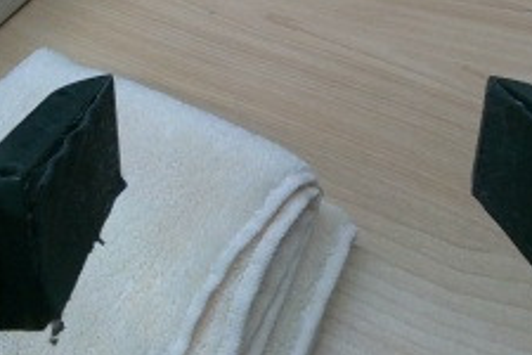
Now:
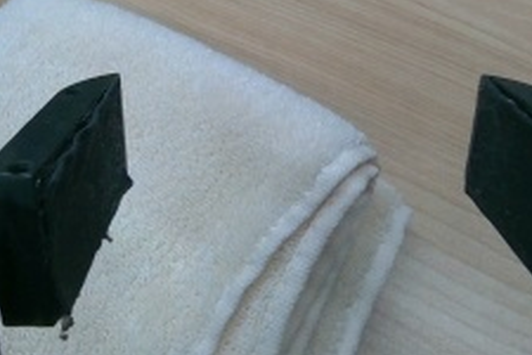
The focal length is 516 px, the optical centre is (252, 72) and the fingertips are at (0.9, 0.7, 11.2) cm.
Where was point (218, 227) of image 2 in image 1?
[188, 246]
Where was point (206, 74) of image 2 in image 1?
[176, 122]
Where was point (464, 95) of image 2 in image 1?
[406, 130]
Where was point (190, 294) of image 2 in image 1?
[167, 303]
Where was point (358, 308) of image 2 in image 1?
[311, 310]
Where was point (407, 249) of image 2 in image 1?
[356, 263]
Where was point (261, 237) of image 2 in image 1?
[222, 251]
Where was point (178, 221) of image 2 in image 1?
[156, 244]
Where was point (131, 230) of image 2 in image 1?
[117, 254]
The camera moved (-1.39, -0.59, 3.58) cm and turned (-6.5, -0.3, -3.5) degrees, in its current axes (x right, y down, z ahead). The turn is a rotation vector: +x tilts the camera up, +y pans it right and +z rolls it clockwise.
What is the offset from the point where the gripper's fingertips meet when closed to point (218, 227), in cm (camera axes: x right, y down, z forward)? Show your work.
Match in image 1: (188, 246)
Lens distortion: small
With the camera's turn undone = (188, 246) rotated by (6.5, 0.3, 3.5) degrees = (184, 179)
Disparity in y = 179 − 227 = -48 px
Pixels from centre = 179 − 72 = 107 px
Depth = (focal length × move down − pixels from centre × move ahead) ÷ disparity = (516 × (-0.59) − 107 × 3.58) ÷ (-48) = (-304.44 − 383.06) ÷ (-48) = -687.5 ÷ (-48) = 14.3 cm
Right of the camera = (x − centre x) × depth ÷ focal length = (218 − 252) × 14.3 ÷ 516 = -0.9 cm
Down from the camera = (y − centre y) × depth ÷ focal length = (227 − 72) × 14.3 ÷ 516 = 4.3 cm
Offset = (right, down, depth) − fingertips = (-0.9, 4.3, 14.3) − (0.9, 0.7, 11.2) = (-1.8, 3.6, 3.1) cm
Between the fingers? no
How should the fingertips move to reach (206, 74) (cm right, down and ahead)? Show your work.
Match in image 1: (176, 122)
Lens distortion: small
With the camera's turn undone = (176, 122) rotated by (6.5, 0.3, 3.5) degrees = (178, 59)
Disparity in x = 178 − 206 = -28 px
Pixels from centre = 178 − 252 = -74 px
Depth = (focal length × move right − pixels from centre × move ahead) ÷ disparity = (516 × (-1.39) − (-74) × 3.58) ÷ (-28) = (-717.24 − (-264.92)) ÷ (-28) = -452.32 ÷ (-28) = 16.2 cm
Right of the camera = (x − centre x) × depth ÷ focal length = (206 − 252) × 16.2 ÷ 516 = -1.4 cm
Down from the camera = (y − centre y) × depth ÷ focal length = (74 − 72) × 16.2 ÷ 516 = 0.1 cm
Offset = (right, down, depth) − fingertips = (-1.4, 0.1, 16.2) − (0.9, 0.7, 11.2) = (-2.3, -0.6, 5.0) cm
Between the fingers? no
